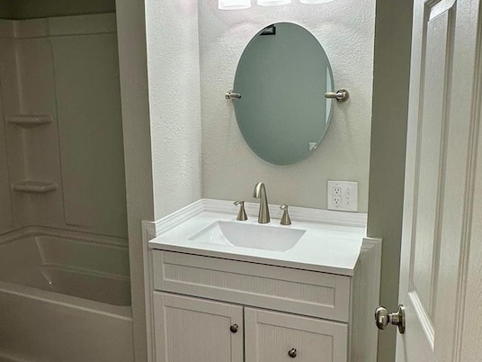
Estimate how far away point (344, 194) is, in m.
2.053
